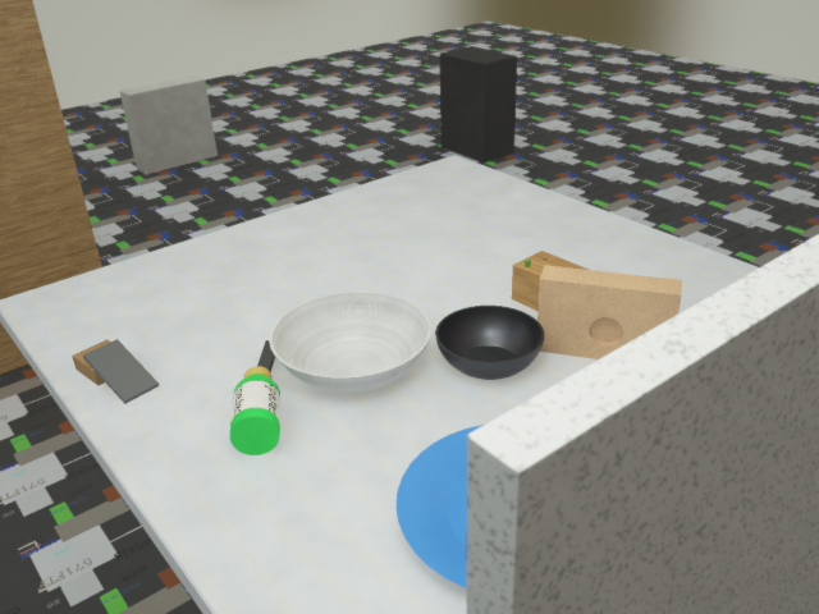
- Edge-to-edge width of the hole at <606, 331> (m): 0.038
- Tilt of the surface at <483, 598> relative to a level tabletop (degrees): 90
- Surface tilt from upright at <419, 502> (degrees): 70
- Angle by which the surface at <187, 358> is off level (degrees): 0
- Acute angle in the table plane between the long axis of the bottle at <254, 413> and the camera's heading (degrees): 7
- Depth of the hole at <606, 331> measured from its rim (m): 0.009
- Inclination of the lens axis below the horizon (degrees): 30
